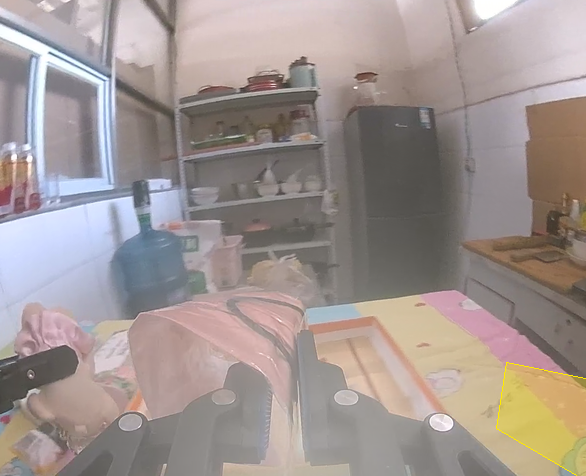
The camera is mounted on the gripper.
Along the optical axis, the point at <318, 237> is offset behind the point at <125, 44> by 0.85m.
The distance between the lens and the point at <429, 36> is 1.79m.
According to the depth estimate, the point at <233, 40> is 2.10m from the camera.
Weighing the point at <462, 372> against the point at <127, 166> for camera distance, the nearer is the point at <462, 372>.
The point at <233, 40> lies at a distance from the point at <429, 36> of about 1.57m.
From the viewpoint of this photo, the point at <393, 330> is 0.42m away.
